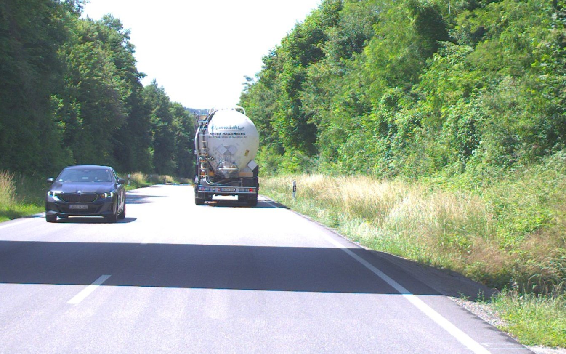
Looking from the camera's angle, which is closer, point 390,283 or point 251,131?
point 390,283

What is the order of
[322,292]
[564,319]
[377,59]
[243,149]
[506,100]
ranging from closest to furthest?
1. [564,319]
2. [322,292]
3. [506,100]
4. [243,149]
5. [377,59]

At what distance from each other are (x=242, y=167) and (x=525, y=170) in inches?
626

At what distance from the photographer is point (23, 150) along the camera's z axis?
238ft

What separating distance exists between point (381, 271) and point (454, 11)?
42623 millimetres

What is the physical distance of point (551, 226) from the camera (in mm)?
27689

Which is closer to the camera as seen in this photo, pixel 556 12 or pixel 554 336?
pixel 554 336

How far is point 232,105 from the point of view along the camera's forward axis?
56.3m

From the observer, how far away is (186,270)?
68.0 feet

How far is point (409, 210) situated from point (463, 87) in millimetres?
22146

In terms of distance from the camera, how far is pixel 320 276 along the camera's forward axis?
1951 centimetres

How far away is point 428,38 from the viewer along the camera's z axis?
62.3 meters

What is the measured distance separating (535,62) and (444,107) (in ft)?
56.7

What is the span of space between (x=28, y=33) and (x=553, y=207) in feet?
153

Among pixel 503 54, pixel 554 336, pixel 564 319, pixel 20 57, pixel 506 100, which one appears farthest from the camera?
pixel 20 57

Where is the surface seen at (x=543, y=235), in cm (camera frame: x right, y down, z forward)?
(504, 113, 2794)

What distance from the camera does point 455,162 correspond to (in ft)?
168

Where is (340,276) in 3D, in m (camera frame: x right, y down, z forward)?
(0.78, 1.35, 19.59)

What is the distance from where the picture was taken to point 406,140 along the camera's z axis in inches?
2553

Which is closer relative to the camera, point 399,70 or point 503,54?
point 503,54

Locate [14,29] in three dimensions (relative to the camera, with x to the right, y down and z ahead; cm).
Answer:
(-1268, -692, 6810)

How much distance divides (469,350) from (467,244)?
15546mm

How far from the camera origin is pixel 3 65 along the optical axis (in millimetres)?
61433
